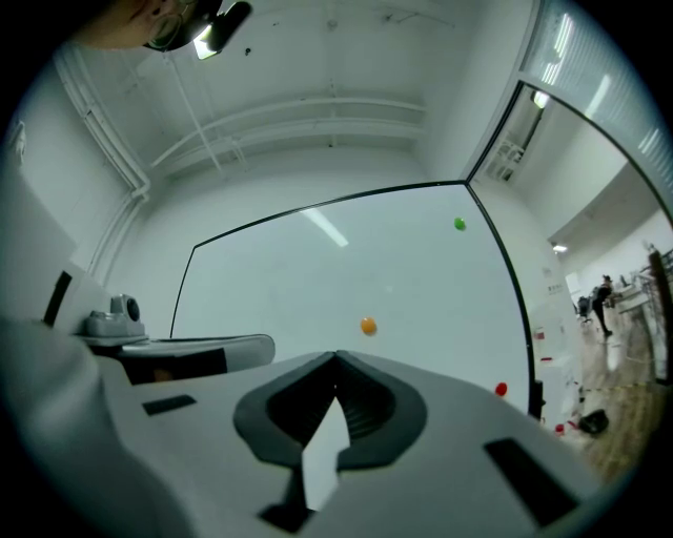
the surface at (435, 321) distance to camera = 27.8 cm
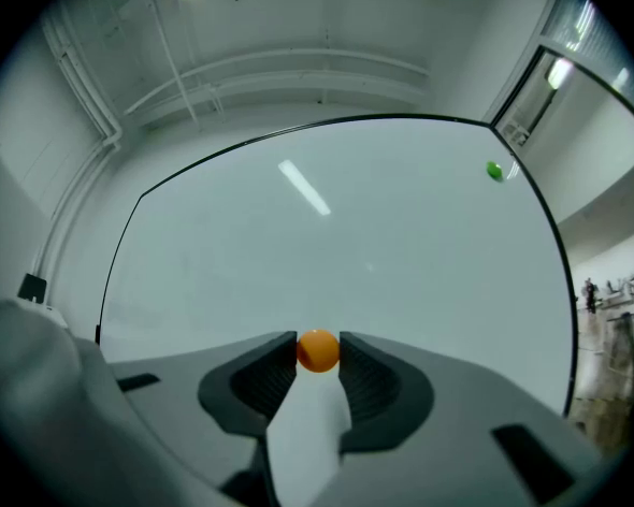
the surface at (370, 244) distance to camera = 17.1 cm
